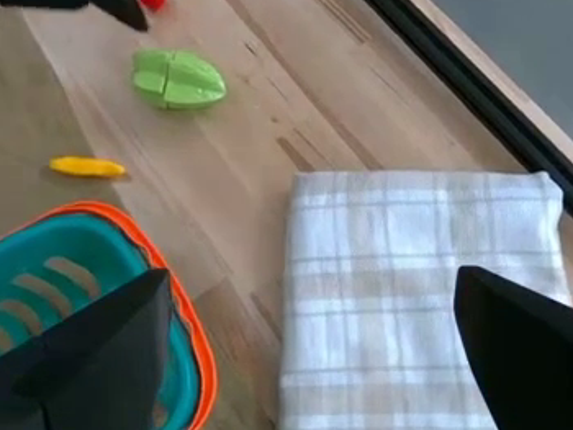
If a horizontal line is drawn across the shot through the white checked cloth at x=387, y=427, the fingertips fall above it.
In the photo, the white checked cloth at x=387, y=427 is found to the right of the gripper.
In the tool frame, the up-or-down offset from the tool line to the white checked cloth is 207 mm down.
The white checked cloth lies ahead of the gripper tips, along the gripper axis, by 176 mm.
